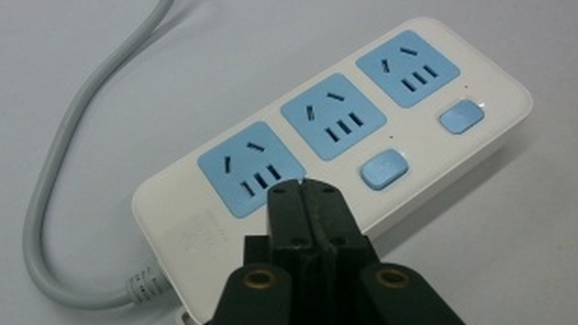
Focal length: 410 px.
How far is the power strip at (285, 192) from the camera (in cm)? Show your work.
True size ≈ 16.6 cm
Edge pixels: (163, 268), (494, 65)
Size in pixels = √((494 − 163)² + (268 − 65)²) = 388 px
Distance from the camera = focal length × true size ÷ size in pixels = 410 × 16.6 ÷ 388 = 17.5 cm
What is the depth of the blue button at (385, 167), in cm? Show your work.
True size ≈ 1.9 cm
Edge pixels: (364, 181), (402, 157)
Size in pixels = √((402 − 364)² + (181 − 157)²) = 45 px
Distance from the camera = focal length × true size ÷ size in pixels = 410 × 1.9 ÷ 45 = 17.3 cm
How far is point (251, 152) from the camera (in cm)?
17.0
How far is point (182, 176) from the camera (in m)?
0.169
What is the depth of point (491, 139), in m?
0.165
